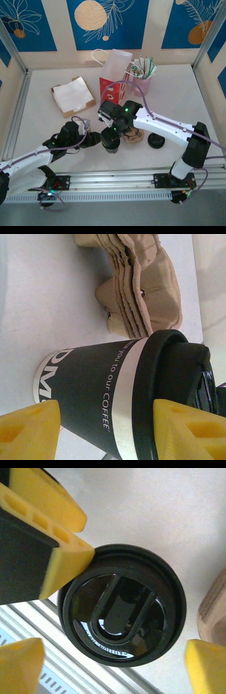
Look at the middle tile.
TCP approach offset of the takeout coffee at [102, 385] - 1.0 in
